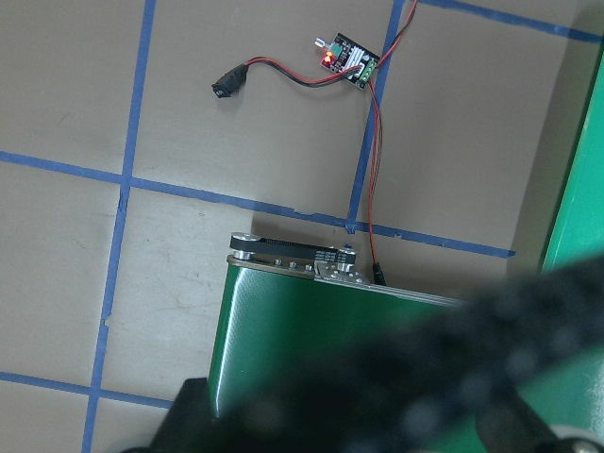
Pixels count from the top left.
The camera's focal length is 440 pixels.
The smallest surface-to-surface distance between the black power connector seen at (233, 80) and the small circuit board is 0.072 metres.
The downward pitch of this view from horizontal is 82 deg.
